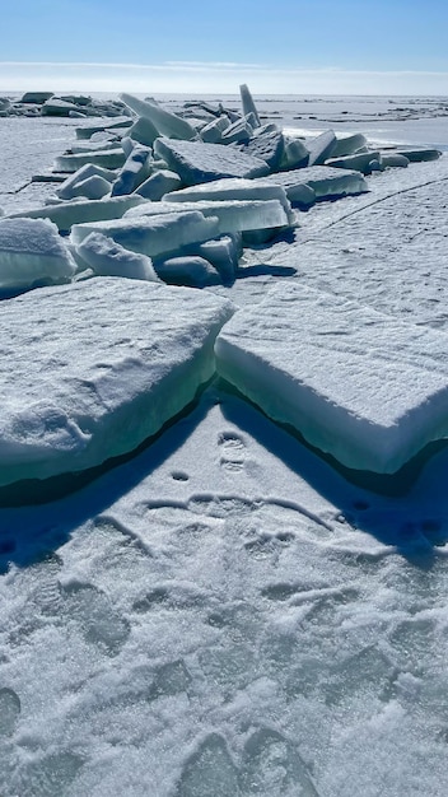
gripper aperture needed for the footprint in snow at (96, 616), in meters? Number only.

0.11

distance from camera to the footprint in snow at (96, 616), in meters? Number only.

2.44

